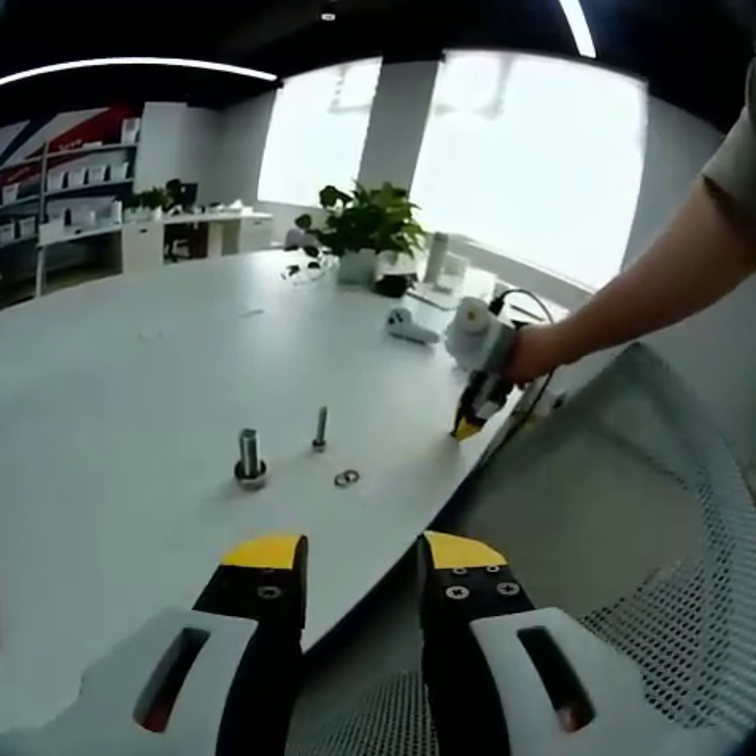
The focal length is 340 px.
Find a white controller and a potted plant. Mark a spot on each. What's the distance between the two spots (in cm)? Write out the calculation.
White controller: pixel (401, 324), depth ≈ 75.6 cm
Potted plant: pixel (369, 223), depth ≈ 98.1 cm
Difference across the image ≈ 38.3 cm
Depth difference = 98.1 − 75.6 = 22.5 cm
Distance = √(difference across the image² + depth difference²) = √(38.3² + 22.5²) = 44.4 cm
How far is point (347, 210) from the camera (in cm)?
97.8
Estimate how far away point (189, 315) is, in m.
0.70
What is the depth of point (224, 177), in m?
4.07
